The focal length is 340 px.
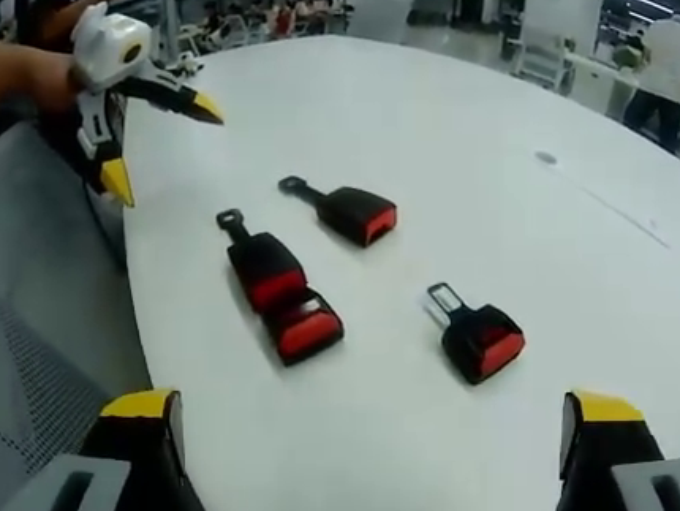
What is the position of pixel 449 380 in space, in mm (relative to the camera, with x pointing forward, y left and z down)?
(230, -82, 94)

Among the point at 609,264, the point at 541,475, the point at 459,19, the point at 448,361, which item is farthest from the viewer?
the point at 459,19

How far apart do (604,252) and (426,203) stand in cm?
25.5

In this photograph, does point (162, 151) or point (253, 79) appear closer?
point (162, 151)

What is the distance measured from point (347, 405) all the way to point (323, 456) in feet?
0.136

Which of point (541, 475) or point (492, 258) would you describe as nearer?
point (541, 475)

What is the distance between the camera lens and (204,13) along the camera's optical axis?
3559 millimetres

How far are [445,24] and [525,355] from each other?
5261 mm

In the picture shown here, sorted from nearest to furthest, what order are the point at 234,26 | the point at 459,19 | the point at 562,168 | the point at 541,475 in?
the point at 541,475 < the point at 562,168 < the point at 234,26 < the point at 459,19

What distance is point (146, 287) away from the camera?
0.298 m

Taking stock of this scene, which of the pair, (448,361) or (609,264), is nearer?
(448,361)

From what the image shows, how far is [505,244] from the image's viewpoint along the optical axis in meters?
0.348

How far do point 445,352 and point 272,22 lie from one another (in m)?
4.492

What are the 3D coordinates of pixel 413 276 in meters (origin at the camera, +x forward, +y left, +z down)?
(0.313, -0.070, 0.020)

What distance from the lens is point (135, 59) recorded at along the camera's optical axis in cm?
23.1

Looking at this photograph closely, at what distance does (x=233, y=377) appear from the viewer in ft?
0.767

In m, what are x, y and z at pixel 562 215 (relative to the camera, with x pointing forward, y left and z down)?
(0.398, -0.314, -0.057)

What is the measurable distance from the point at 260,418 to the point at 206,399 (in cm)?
4.5

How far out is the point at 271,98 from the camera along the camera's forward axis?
0.684m

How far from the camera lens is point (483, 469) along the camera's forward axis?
0.176 m

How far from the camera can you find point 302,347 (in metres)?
0.233

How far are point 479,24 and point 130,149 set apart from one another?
497.9 cm

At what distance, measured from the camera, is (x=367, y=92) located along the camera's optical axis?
0.695 meters
